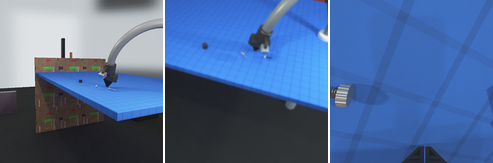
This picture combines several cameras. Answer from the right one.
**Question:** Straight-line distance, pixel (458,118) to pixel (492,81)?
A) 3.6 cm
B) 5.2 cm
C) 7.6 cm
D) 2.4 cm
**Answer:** A)

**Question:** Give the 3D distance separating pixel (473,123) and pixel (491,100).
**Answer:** 2.2 cm

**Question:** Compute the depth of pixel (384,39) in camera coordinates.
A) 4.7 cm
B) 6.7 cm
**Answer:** B)

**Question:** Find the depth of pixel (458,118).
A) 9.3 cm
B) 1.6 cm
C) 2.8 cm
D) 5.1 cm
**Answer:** A)

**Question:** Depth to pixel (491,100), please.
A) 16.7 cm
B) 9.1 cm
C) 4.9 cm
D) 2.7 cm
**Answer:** B)

